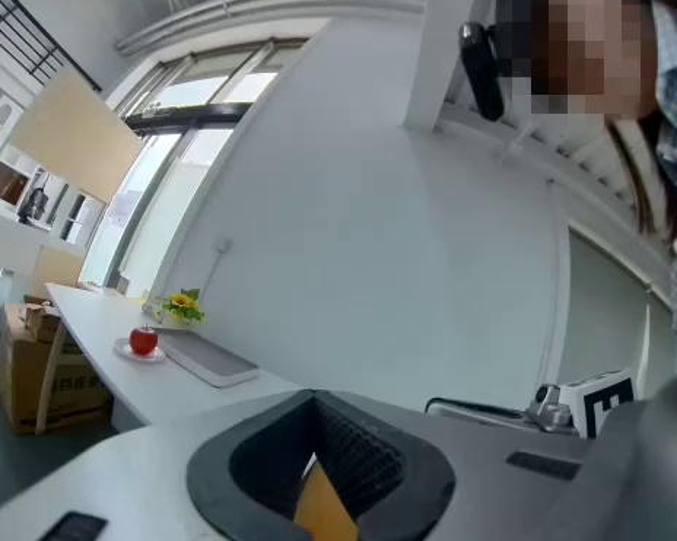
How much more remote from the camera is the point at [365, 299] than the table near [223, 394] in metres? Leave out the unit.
0.570
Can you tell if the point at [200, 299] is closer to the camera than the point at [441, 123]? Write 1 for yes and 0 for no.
1
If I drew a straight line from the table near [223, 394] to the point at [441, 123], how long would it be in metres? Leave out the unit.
1.827
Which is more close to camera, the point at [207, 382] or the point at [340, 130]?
point at [207, 382]
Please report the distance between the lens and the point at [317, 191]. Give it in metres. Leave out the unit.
1.188
